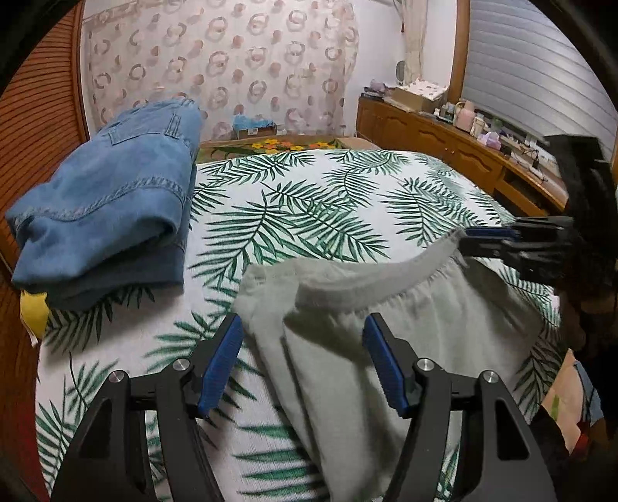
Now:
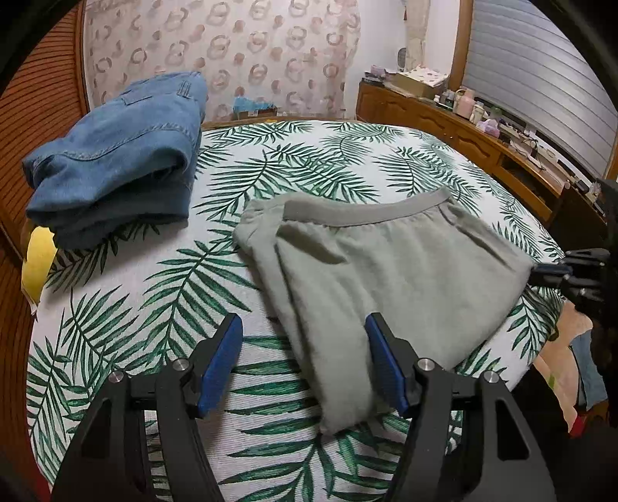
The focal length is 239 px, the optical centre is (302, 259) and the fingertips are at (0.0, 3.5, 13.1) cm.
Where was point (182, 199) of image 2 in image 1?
[175, 264]
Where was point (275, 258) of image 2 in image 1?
[281, 349]
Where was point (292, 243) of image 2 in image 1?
[300, 335]
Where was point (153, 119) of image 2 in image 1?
[138, 169]
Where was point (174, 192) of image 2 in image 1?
[166, 257]
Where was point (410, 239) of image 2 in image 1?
[421, 310]
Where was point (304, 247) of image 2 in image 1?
[314, 337]
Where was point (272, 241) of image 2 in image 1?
[277, 325]
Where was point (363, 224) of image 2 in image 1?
[374, 300]
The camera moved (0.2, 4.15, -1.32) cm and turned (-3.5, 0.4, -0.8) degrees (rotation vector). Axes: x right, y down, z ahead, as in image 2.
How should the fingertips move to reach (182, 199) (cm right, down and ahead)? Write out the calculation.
Match in image 1: (175, 264)
Lens distortion: too large to triangulate
Estimated depth ≈ 17.3 cm
Right of the camera ≈ -9.8 cm
Down from the camera ≈ -4.9 cm
Offset = (right, down, depth) - fingertips = (-9.8, -4.9, 17.3) - (0.0, 3.5, 13.1) = (-9.8, -8.4, 4.2) cm
Is that point where the fingertips would close? no
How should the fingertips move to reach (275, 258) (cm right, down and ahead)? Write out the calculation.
Match in image 1: (281, 349)
Lens distortion: small
Without the rotation = (281, 349) rotated by (3.5, -0.4, 0.8) degrees = (279, 332)
Shift in y = 332 - 258 = 74 px
Pixels from centre = 332 - 259 = 73 px
Depth = (focal length × move down - pixels from centre × move ahead) / shift = (239 × 4.15 - 73 × (-1.32)) / 74 = (991.85 - (-96.36)) / 74 = 1088.21 / 74 = 14.7 cm
Right of the camera = (x - centre x) × depth / focal length = (275 - 302) × 14.7 / 239 = -1.7 cm
Down from the camera = (y - centre y) × depth / focal length = (258 - 259) × 14.7 / 239 = -0.1 cm
Offset = (right, down, depth) - fingertips = (-1.7, -0.1, 14.7) - (0.0, 3.5, 13.1) = (-1.7, -3.6, 1.6) cm
Is that point where the fingertips would close? no
